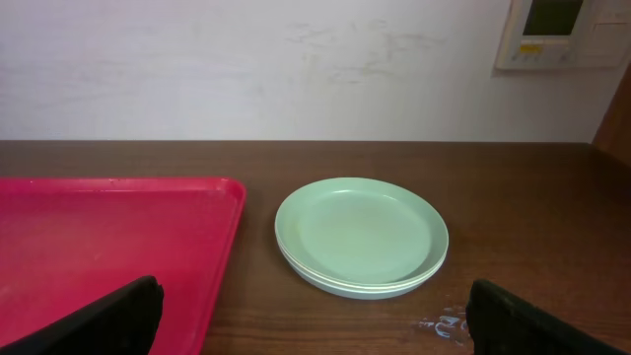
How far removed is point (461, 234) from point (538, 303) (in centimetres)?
10.5

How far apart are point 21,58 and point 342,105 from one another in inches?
22.26

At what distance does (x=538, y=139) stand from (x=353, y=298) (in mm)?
569

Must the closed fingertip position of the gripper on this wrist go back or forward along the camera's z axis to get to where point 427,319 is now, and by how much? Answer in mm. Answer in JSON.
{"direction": "forward", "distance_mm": 185}

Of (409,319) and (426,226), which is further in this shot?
(426,226)

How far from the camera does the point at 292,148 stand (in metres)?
0.595

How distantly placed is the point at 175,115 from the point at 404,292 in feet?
1.670

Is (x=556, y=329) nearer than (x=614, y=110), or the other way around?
(x=556, y=329)

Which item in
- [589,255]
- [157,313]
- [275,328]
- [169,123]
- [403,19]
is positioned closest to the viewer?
[157,313]

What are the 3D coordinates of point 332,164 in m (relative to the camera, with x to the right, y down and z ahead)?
(0.034, -0.020, 0.540)

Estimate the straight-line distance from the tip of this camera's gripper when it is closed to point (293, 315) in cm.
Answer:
20.9

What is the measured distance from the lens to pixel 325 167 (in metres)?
0.529

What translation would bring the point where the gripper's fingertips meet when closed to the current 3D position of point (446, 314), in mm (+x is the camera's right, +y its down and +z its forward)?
(120, 89, 190)

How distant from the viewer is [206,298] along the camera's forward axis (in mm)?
296

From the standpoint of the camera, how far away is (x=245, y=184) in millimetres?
478

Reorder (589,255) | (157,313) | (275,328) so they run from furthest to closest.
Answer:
(589,255), (275,328), (157,313)

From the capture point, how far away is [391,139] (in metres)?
0.631

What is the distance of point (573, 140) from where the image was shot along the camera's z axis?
63.8cm

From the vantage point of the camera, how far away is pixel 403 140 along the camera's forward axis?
0.632 metres

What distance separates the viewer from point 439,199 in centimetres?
44.8

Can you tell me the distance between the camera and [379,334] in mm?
267

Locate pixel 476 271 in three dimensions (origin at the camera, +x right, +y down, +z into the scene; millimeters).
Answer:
(171, 99, 331)

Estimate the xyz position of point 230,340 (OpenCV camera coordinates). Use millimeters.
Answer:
(-68, 135, 262)

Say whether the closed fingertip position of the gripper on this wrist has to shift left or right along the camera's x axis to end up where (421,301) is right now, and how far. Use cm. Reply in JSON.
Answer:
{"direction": "right", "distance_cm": 10.2}

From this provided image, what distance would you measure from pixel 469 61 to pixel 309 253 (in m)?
0.456

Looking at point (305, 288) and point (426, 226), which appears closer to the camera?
point (305, 288)

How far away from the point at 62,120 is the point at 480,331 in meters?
0.752
